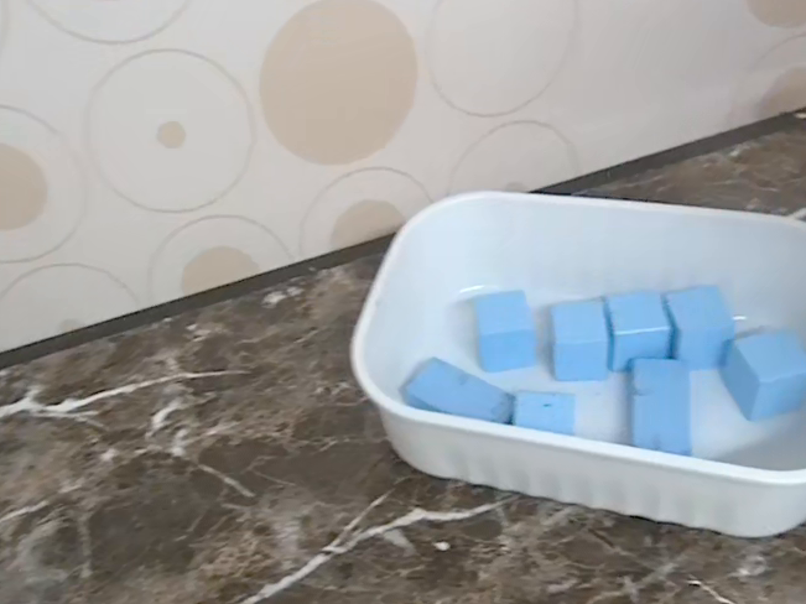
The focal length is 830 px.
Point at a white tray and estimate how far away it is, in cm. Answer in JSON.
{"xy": [752, 482], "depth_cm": 35.4}
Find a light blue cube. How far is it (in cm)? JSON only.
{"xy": [702, 317], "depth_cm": 45.1}
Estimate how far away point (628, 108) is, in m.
0.61
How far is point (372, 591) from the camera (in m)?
0.41
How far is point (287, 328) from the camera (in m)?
0.54
